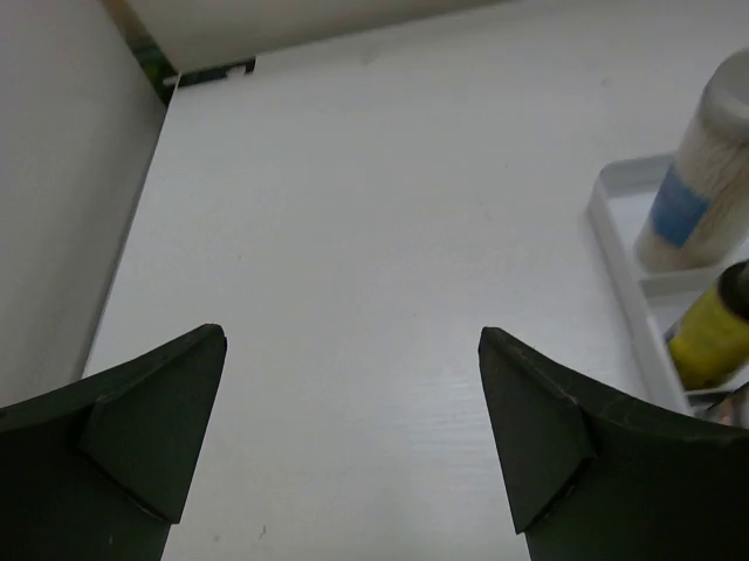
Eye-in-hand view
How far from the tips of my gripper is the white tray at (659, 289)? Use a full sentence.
Right now, the white tray at (659, 289) is 11 in from the gripper tips.
